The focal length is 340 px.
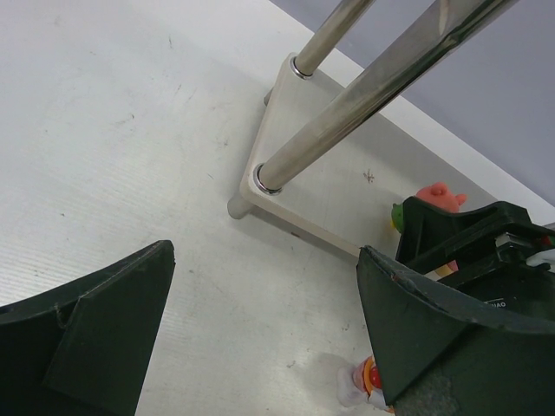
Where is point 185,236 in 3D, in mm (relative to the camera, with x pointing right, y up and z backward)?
(-83, -22, -313)

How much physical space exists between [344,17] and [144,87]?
210mm

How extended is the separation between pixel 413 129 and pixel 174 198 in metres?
0.446

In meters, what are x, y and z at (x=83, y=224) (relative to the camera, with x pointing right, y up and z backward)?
(-0.155, -0.010, -0.272)

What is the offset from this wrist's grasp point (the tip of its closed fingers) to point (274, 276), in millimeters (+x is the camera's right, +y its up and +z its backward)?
(4, -48, -194)

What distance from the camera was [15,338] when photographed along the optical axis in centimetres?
6.1

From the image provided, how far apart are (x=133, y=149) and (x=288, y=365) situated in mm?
248

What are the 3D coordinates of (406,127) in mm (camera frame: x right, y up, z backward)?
(223, 144, -579)

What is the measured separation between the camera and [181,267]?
300mm

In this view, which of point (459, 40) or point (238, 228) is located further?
point (238, 228)

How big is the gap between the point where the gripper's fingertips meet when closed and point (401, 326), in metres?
0.069

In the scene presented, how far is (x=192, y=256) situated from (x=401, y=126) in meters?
0.433

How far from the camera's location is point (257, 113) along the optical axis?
41.5 centimetres

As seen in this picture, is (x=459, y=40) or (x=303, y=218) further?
(x=303, y=218)

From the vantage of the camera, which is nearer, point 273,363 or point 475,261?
point 475,261

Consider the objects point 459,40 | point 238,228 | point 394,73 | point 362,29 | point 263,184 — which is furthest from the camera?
point 362,29

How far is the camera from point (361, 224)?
34.0 cm

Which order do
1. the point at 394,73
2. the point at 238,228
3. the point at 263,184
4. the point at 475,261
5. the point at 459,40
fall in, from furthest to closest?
the point at 238,228
the point at 263,184
the point at 475,261
the point at 394,73
the point at 459,40

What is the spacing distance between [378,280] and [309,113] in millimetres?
279

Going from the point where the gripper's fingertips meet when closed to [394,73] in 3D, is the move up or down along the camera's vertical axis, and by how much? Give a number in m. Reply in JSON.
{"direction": "up", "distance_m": 0.091}

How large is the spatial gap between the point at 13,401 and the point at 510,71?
2.281 ft

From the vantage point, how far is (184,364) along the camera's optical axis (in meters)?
0.272

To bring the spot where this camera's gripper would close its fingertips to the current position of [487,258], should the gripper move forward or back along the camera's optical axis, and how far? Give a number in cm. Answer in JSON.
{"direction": "forward", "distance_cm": 6.7}

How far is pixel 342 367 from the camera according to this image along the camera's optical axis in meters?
0.344

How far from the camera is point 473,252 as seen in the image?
22.5 centimetres

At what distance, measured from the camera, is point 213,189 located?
346mm

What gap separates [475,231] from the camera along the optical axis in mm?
220
